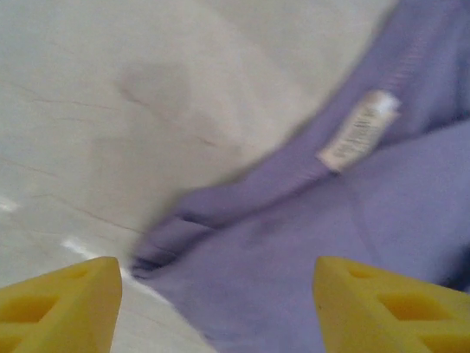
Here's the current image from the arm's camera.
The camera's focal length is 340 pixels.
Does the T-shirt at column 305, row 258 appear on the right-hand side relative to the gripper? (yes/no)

yes

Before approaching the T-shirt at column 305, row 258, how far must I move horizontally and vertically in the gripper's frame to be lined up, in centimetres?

Right: 4.4 cm; down: 4.8 cm.

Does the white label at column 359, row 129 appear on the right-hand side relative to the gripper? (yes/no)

yes

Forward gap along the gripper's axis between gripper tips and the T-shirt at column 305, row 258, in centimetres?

Approx. 5.6 cm.

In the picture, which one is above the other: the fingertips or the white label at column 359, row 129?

The white label at column 359, row 129.

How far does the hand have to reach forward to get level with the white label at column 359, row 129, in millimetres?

78 mm.

